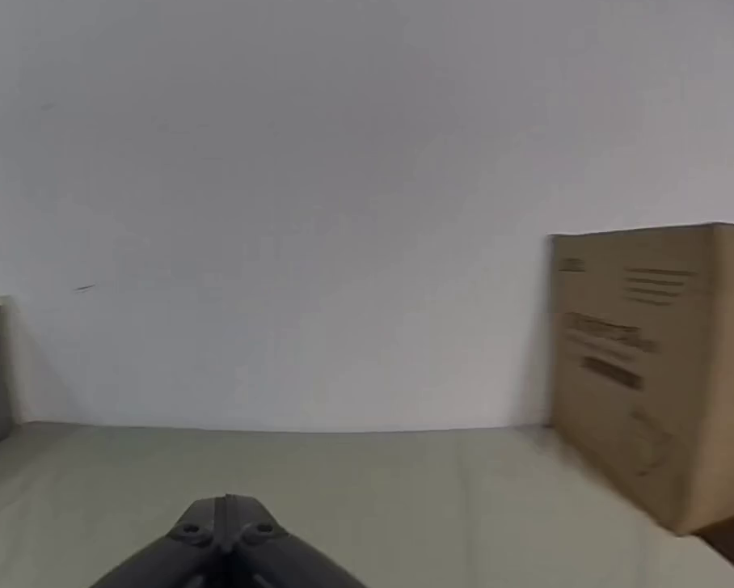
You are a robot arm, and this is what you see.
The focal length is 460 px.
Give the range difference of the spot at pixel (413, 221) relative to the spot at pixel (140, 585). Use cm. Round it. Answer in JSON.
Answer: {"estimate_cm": 109}
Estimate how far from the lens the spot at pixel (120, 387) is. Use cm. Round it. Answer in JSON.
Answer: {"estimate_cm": 109}
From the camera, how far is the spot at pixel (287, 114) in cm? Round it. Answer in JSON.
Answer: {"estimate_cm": 110}
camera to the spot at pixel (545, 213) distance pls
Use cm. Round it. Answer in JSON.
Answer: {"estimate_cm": 119}
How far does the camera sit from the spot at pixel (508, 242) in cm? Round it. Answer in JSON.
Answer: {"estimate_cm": 118}
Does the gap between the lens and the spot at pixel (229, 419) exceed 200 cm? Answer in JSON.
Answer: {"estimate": false}
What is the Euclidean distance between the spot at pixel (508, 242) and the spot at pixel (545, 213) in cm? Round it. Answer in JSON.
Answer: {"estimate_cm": 14}
